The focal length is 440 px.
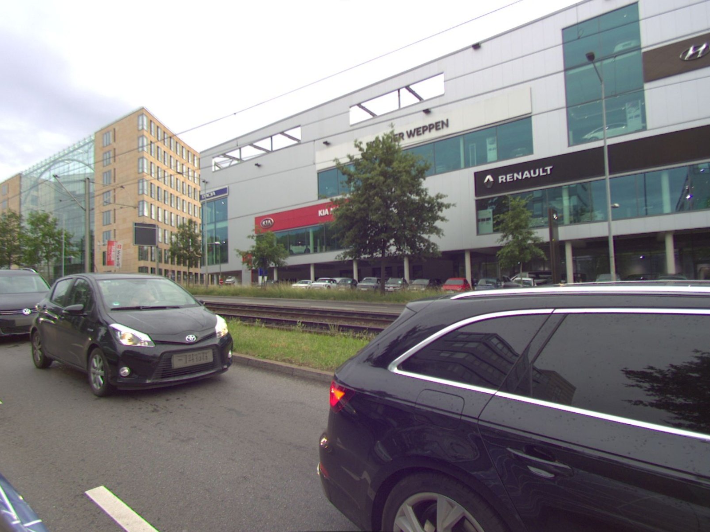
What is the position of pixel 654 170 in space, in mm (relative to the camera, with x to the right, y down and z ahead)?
(19487, -6056, 29160)

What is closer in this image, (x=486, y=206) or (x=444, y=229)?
(x=444, y=229)

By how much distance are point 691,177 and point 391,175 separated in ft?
61.6

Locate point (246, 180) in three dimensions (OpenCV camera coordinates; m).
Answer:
(-13.66, -10.48, 55.34)

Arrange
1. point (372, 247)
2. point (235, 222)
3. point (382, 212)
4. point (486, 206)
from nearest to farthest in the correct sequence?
1. point (382, 212)
2. point (372, 247)
3. point (486, 206)
4. point (235, 222)

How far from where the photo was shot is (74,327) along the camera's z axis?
5710 mm

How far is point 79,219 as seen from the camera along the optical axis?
31.3m

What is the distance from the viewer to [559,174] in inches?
1284

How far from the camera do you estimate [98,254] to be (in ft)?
234

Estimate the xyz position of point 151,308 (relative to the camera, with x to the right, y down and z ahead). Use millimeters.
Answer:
(-2717, 550, 5866)

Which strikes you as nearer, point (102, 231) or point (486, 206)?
point (486, 206)

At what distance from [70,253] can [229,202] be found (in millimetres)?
32128

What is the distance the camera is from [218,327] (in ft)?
19.7

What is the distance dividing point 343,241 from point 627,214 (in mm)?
19223

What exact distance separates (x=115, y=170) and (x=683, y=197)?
258 feet

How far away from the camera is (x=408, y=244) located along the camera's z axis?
98.1 ft

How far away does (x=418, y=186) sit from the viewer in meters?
28.1

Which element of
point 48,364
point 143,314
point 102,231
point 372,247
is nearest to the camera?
point 143,314

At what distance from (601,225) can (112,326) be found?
32.7 m

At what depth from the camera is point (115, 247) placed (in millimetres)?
68420

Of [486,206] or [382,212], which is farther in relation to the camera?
[486,206]

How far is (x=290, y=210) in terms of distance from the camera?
50.3 meters

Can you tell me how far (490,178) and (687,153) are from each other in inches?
494
